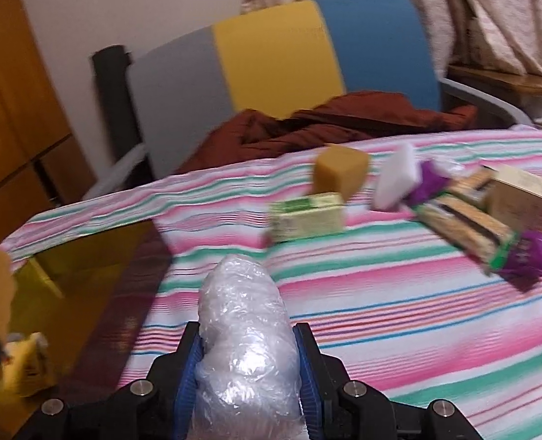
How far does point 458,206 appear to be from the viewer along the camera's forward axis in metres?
0.26

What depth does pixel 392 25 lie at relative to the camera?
0.84 metres

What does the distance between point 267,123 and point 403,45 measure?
64.3 centimetres

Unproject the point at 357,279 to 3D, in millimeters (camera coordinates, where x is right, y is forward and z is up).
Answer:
(71, 235, -47)

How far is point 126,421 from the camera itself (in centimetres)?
5.3

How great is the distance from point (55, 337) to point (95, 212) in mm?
341

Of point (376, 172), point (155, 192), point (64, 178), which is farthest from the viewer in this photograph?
point (64, 178)

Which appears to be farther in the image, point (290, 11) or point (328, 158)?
point (290, 11)

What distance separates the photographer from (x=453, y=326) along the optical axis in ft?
0.57

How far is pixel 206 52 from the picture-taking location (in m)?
0.93

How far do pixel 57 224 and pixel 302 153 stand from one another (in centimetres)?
56.0

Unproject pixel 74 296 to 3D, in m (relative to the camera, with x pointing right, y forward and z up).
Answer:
(-0.251, 0.319, -0.094)

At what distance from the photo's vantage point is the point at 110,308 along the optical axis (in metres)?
0.20

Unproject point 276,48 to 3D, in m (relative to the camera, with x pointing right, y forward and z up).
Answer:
(0.028, 0.902, 0.577)

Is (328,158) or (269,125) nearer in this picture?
(328,158)

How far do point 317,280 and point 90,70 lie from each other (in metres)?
1.46

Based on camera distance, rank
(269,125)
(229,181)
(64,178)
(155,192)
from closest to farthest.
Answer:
(229,181)
(155,192)
(269,125)
(64,178)

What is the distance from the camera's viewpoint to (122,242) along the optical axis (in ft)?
1.10

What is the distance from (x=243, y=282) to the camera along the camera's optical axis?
0.349ft

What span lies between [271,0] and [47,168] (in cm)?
116.9

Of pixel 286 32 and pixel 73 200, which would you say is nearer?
pixel 286 32

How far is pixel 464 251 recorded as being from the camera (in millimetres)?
233

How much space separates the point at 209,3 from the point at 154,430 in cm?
136.2
